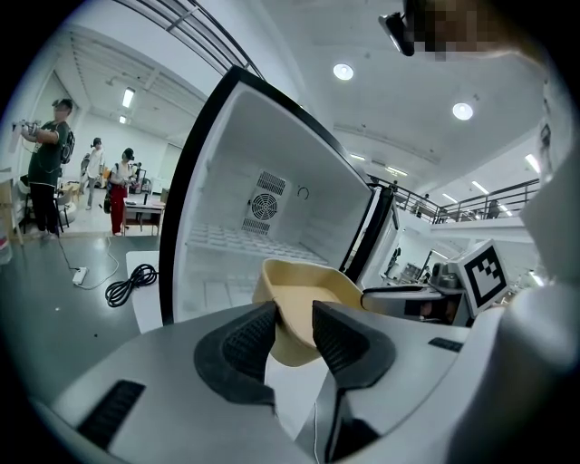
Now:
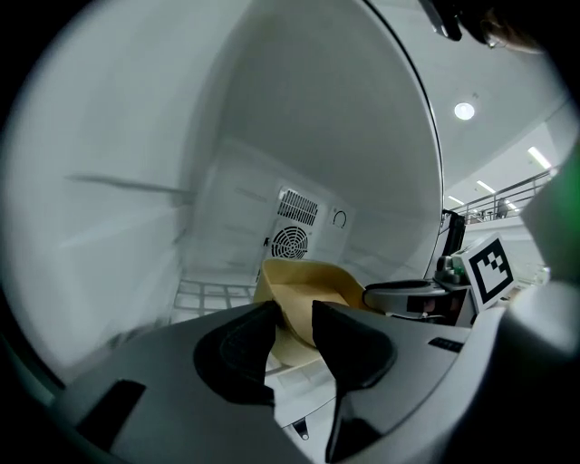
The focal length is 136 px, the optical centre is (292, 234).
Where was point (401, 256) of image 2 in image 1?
[341, 217]
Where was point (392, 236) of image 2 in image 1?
[337, 204]
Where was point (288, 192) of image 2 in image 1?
[264, 172]
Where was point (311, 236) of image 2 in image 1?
[279, 201]
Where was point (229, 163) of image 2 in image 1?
[228, 154]
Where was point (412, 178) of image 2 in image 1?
[325, 160]
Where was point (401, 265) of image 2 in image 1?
[342, 223]
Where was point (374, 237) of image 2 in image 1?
[326, 206]
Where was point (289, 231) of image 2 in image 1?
[263, 196]
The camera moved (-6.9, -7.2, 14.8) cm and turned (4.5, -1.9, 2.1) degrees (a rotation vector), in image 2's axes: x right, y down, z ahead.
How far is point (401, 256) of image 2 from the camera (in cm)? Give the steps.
Match in image 1: (341, 217)
Lens distortion: too large to triangulate
Depth by eye ≈ 24.2 cm
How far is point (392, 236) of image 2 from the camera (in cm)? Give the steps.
Match in image 1: (337, 204)
Lens distortion: too large to triangulate
Depth by eye ≈ 26.3 cm
